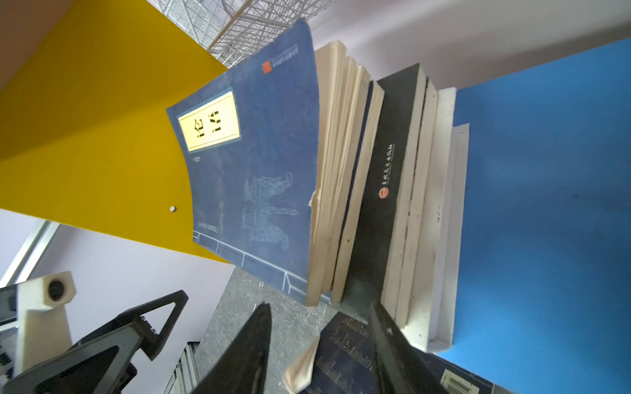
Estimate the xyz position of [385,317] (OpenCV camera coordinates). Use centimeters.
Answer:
(2.5, 4.4, 8.1)

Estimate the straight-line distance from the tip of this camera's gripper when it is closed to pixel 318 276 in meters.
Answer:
0.018

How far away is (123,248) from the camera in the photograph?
0.516 meters

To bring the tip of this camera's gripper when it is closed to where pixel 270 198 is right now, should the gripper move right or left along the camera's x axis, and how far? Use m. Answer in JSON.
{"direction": "left", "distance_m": 0.028}

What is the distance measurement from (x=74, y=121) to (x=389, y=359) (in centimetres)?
26.6

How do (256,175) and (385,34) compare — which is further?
(385,34)

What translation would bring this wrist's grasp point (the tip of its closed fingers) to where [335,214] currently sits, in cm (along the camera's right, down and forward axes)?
(1.0, -3.8, 2.6)

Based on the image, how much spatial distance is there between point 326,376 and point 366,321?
28.2cm

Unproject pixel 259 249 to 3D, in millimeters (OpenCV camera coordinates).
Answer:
(-37, 35, 139)

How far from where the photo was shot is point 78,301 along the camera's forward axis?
19.15 inches

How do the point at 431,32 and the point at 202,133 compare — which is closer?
the point at 202,133

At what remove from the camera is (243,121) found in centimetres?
15.0

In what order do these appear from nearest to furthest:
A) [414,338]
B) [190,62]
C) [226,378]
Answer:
[226,378] → [414,338] → [190,62]

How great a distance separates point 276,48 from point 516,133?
6.71 inches

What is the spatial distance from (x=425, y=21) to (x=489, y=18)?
0.073 m

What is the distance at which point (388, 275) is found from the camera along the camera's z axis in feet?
0.359

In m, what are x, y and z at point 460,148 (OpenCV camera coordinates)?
(0.114, -0.031, 0.177)

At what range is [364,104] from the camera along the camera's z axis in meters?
0.143

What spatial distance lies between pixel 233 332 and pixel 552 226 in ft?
1.976

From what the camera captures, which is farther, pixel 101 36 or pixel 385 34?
pixel 385 34

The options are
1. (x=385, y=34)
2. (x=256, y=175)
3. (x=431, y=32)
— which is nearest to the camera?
(x=256, y=175)

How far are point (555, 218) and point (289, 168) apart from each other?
15.3cm

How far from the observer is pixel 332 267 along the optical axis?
4.64 inches

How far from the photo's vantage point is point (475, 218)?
15.3 cm

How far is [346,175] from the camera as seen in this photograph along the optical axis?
12.7 cm

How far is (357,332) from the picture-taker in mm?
318

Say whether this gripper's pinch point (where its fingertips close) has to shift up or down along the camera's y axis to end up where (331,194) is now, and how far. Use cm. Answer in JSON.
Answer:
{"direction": "up", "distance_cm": 4.8}
